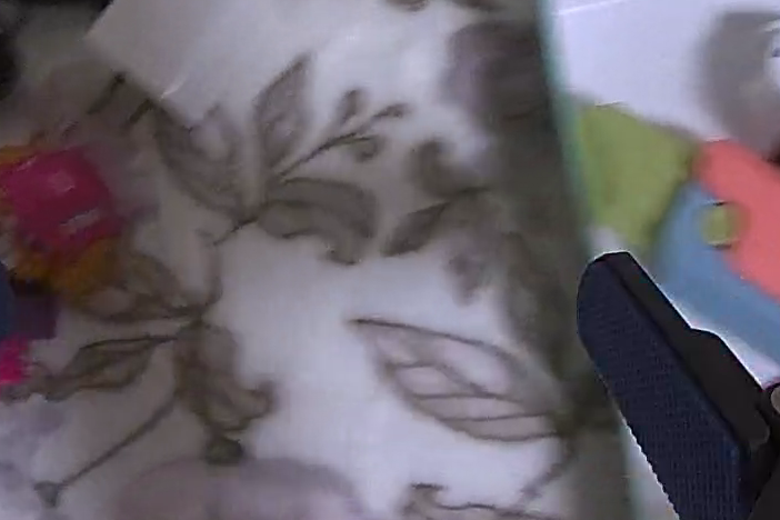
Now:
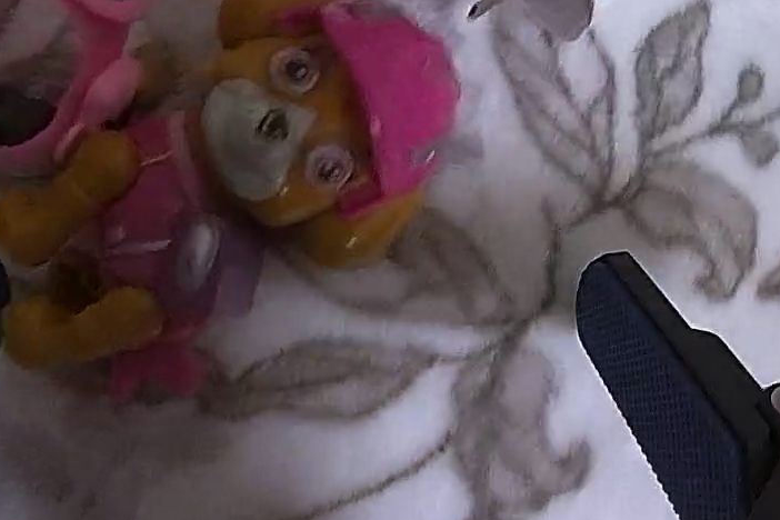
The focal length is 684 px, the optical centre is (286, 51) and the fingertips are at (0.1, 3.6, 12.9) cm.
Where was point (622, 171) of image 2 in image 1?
[251, 197]
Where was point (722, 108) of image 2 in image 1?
[326, 130]
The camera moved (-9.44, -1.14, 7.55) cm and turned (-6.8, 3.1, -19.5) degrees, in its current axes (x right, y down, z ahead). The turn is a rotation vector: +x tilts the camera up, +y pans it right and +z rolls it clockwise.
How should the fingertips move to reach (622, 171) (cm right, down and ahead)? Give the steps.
In image 1: (251, 197)
Lens distortion: too large to triangulate
Depth by eye ≈ 11.9 cm
Right of the camera ≈ 6.5 cm
Down from the camera ≈ 2.3 cm
Offset = (right, down, depth) − fingertips = (6.5, 2.3, 11.9) − (0.1, 3.6, 12.9) = (6.4, -1.3, -1.0) cm
Would the fingertips close on that exact spot? no
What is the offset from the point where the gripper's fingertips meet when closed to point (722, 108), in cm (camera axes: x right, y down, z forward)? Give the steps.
In image 1: (326, 130)
Lens distortion: too large to triangulate
Depth by eye ≈ 12.1 cm
Right of the camera ≈ 9.1 cm
Down from the camera ≈ 1.2 cm
Offset = (right, down, depth) − fingertips = (9.1, 1.2, 12.1) − (0.1, 3.6, 12.9) = (9.0, -2.4, -0.8) cm
Would the fingertips close on that exact spot? no
